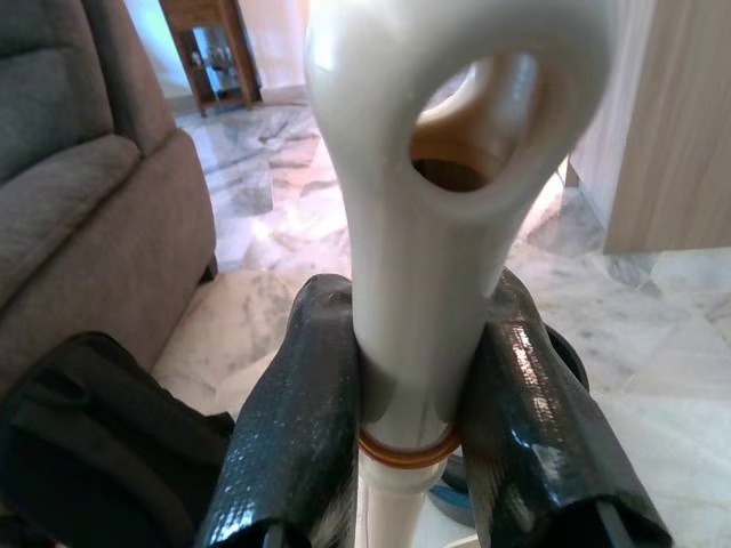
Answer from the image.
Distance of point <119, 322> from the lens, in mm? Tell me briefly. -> Looking through the camera, point <119, 322> is about 926 mm away.
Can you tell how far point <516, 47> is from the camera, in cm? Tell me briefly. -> The range from the camera to point <516, 47> is 6.0 cm.
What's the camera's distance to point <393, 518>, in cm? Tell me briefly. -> The camera sees point <393, 518> at a depth of 12.0 cm.
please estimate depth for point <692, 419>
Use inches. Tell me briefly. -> Point <692, 419> sits 34.3 in from the camera.
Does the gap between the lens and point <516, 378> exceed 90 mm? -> no
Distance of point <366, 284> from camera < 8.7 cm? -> yes
